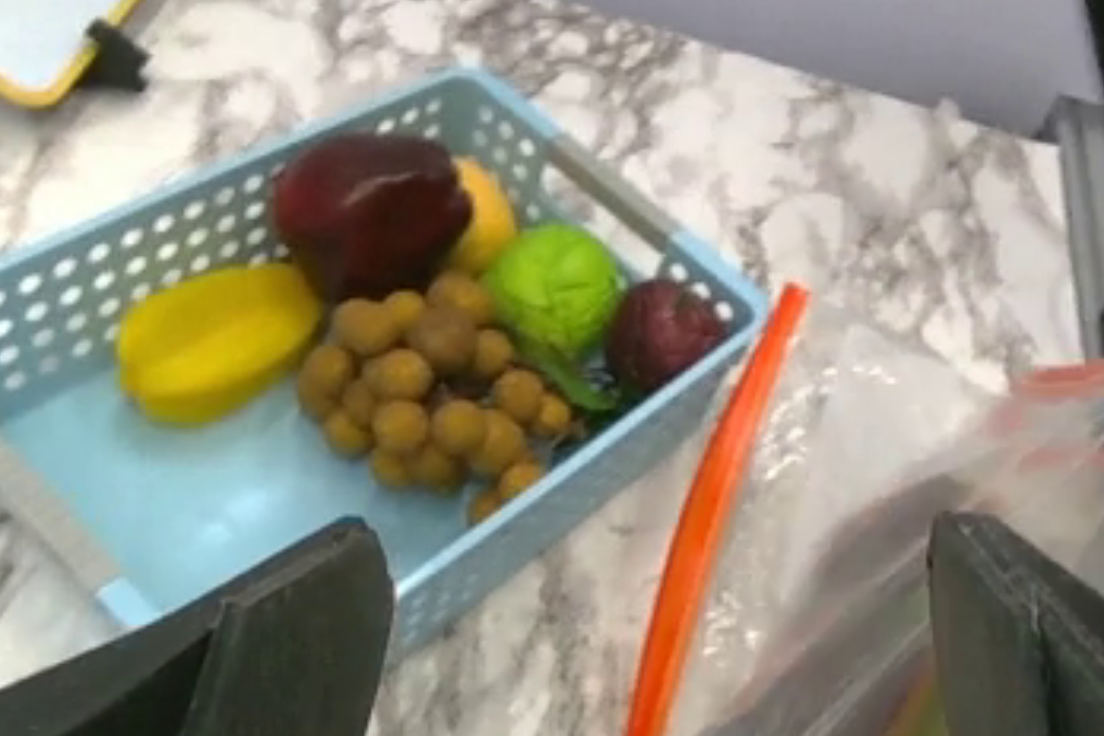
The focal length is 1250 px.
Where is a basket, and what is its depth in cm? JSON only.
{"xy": [150, 512], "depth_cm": 50.9}
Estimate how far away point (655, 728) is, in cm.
48.9
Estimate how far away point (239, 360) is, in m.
0.525
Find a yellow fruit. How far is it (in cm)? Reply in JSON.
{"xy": [214, 337], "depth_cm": 52.3}
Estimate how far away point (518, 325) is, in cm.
56.7
